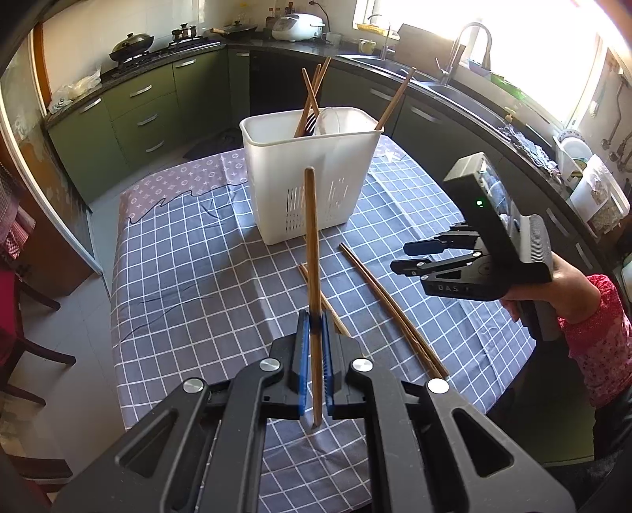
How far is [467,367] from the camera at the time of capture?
0.820 ft

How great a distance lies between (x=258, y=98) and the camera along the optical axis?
4.089 ft

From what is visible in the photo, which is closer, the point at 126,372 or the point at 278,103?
the point at 126,372

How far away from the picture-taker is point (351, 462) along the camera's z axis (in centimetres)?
18.5

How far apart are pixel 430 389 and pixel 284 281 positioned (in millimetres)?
242

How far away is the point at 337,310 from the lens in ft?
0.924

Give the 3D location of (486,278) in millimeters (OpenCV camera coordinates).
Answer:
(144, 16, 164)

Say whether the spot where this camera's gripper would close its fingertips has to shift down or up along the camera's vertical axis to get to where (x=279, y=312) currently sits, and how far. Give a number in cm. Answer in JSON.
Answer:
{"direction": "down", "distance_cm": 2.7}

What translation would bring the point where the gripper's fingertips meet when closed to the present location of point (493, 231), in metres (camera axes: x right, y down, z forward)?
(0.139, -0.056, 0.018)

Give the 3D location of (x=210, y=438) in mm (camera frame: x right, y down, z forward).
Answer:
(-33, 57, 56)

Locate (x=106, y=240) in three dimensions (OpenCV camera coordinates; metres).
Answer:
(-1.259, -0.112, 1.071)

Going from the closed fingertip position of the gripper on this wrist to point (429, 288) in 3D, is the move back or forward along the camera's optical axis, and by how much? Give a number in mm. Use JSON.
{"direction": "forward", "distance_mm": 78}

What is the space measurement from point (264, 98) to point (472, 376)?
5.136 ft

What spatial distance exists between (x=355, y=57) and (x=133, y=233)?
1163mm

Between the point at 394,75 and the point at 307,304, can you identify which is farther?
the point at 394,75

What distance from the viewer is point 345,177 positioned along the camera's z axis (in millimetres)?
264

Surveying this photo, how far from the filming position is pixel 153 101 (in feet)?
3.359

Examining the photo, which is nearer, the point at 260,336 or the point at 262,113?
the point at 260,336

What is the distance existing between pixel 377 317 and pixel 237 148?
1.679m

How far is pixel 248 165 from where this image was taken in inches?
9.25

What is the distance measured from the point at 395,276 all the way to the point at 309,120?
224mm

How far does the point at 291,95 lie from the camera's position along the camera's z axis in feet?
3.483

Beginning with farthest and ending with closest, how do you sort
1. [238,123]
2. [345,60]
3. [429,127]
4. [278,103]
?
[238,123] → [278,103] → [345,60] → [429,127]

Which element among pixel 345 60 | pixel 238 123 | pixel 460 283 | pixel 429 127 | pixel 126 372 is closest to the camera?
pixel 460 283

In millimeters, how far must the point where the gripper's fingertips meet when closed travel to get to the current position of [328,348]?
37

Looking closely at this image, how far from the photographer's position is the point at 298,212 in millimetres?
285

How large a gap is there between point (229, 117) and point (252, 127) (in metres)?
1.775
